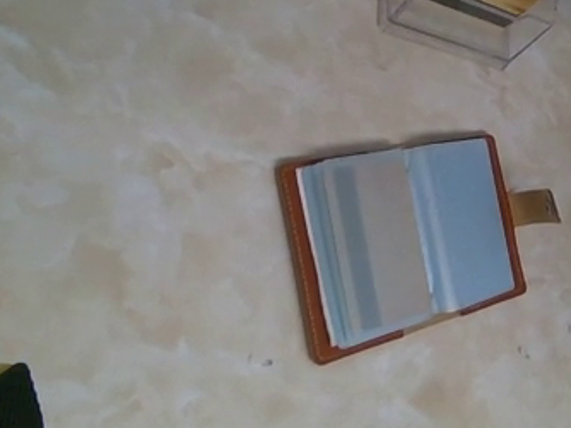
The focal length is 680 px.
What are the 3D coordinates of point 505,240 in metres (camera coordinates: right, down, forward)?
(0.137, 0.017, 0.409)

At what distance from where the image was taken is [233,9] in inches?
13.62

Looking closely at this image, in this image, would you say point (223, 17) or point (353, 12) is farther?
point (353, 12)

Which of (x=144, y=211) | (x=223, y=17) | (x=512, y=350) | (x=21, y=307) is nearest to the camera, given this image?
(x=21, y=307)

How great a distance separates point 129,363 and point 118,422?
0.078 feet

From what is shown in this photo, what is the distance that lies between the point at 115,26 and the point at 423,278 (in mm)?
206

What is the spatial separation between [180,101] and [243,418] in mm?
153

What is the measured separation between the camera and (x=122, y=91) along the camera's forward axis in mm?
316

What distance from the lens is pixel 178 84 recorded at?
0.33 m

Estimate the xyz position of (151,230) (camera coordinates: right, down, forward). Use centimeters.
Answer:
(-6.0, 0.7, 31.6)

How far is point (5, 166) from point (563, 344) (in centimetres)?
35.2

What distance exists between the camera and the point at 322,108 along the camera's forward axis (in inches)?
14.42

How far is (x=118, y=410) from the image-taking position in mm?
303

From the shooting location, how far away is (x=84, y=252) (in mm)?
302

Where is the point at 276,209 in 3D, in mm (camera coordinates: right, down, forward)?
(-4, -3, 347)

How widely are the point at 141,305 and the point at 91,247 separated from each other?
0.03 meters

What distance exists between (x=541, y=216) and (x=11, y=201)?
11.59 inches

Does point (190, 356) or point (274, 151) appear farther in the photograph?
point (274, 151)

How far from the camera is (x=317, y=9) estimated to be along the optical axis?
37.1 cm

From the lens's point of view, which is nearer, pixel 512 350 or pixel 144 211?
pixel 144 211

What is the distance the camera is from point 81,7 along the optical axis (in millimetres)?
310

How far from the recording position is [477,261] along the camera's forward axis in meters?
0.39

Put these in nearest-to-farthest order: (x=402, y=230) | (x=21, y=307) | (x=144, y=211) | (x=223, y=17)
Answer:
1. (x=21, y=307)
2. (x=144, y=211)
3. (x=223, y=17)
4. (x=402, y=230)
